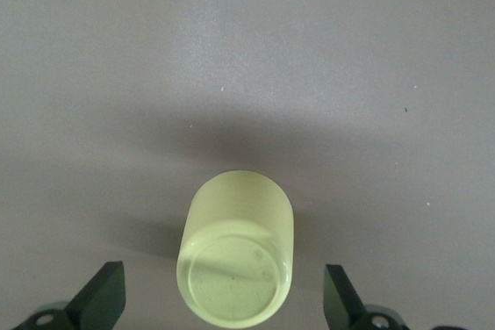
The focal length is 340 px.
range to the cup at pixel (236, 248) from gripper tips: 14 mm
